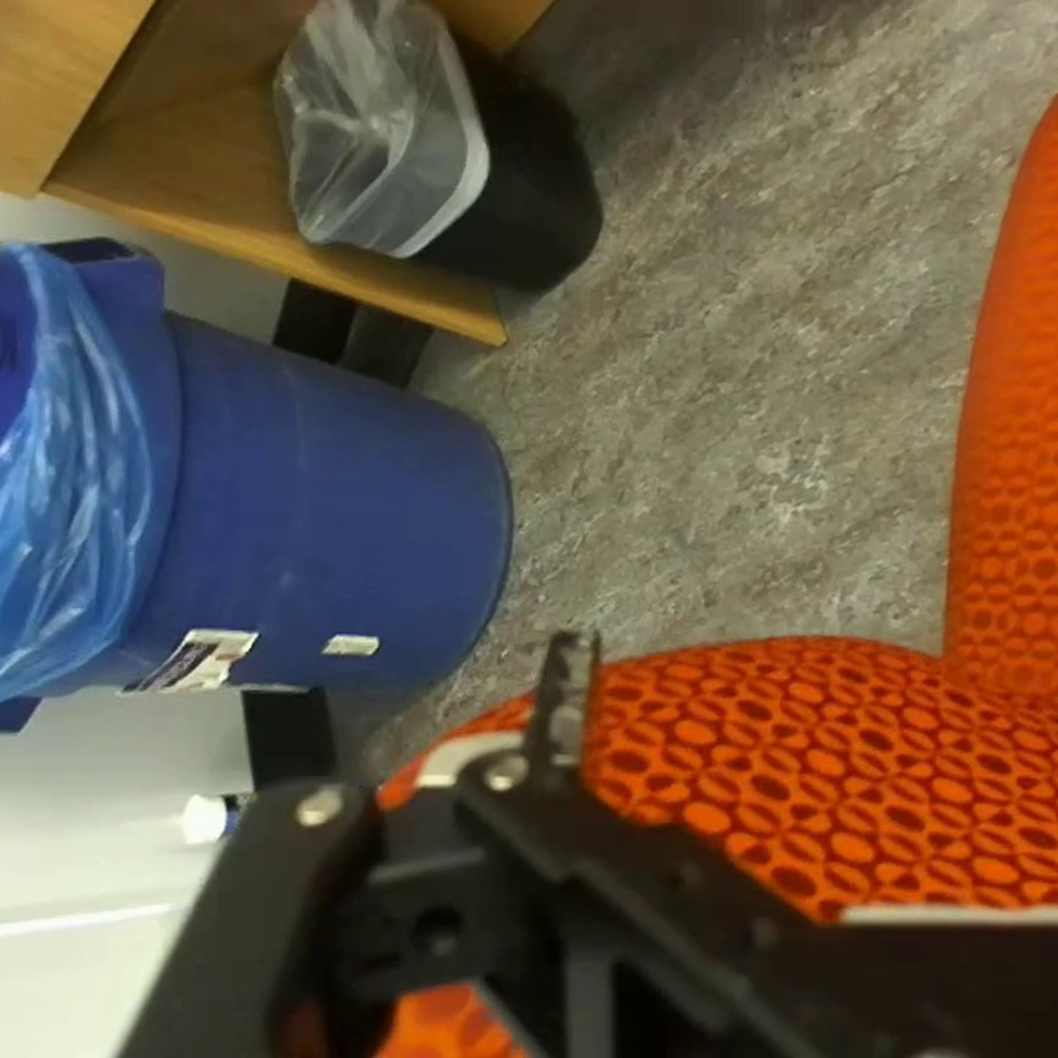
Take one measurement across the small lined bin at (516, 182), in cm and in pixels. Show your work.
Actual span ≈ 43.8 cm
Edge pixels: (275, 101), (591, 173)
Span in the image = √((591 - 275)² + (173 - 101)²) = 324 px
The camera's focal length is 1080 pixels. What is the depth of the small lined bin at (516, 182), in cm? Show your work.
Depth = focal length × actual span / span in the image = 1080 × 43.8 / 324 = 146.0 cm
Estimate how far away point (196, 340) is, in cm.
127.2
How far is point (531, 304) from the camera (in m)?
1.659
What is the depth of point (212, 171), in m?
1.375
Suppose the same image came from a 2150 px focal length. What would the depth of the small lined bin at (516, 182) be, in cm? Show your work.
Depth = focal length × actual span / span in the image = 2150 × 43.8 / 324 = 290.6 cm
